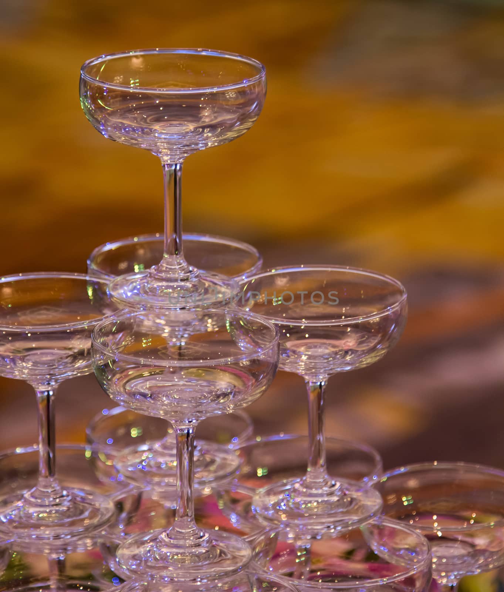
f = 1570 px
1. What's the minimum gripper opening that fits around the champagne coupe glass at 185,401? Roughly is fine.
about 8 centimeters
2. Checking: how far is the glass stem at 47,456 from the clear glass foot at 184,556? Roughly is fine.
about 12 centimeters
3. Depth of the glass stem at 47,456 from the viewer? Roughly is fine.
about 86 centimeters
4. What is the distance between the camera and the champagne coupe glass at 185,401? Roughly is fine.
about 76 centimeters
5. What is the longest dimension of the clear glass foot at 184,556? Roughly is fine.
about 7 centimeters
